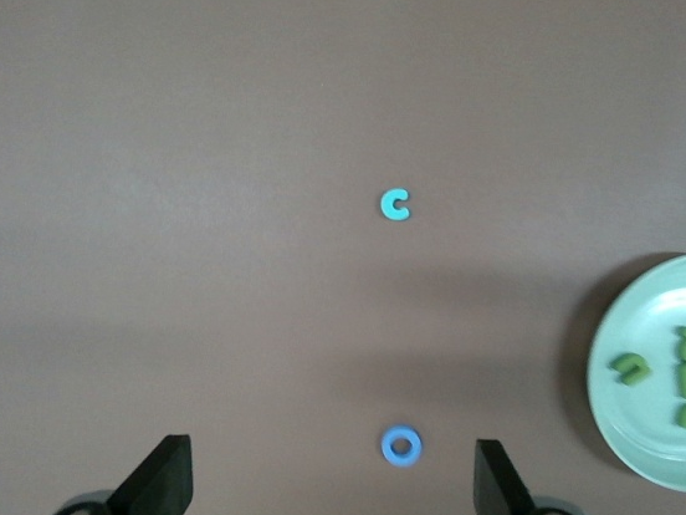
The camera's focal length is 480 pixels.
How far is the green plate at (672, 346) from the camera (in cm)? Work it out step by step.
True size ≈ 19.2 cm
Edges: (672, 259), (672, 488)
Apparent size = 488 − 259 = 229 px
Depth = focal length × true size ÷ apparent size = 480 × 19.2 ÷ 229 = 40.2 cm
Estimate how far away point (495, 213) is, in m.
0.396
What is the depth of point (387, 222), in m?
0.394
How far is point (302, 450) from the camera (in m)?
0.405
